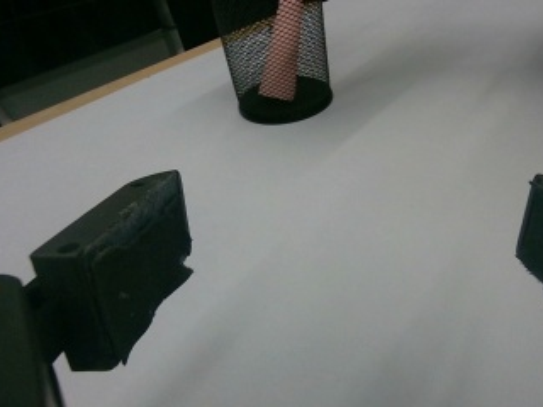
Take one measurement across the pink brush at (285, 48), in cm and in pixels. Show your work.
True size: about 2.0 cm
Opposite edges: (270, 46), (297, 51)
Size in the image = sqrt((297 - 270)^2 + (51 - 46)^2) = 27 px
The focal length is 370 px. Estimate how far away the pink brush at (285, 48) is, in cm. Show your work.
Depth = focal length * true size / size in the image = 370 * 2.0 / 27 = 27.4 cm
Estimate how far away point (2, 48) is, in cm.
128.9
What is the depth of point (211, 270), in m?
0.188
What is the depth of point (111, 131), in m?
0.324
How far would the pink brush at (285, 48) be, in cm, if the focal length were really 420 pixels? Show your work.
Depth = focal length * true size / size in the image = 420 * 2.0 / 27 = 31.1 cm
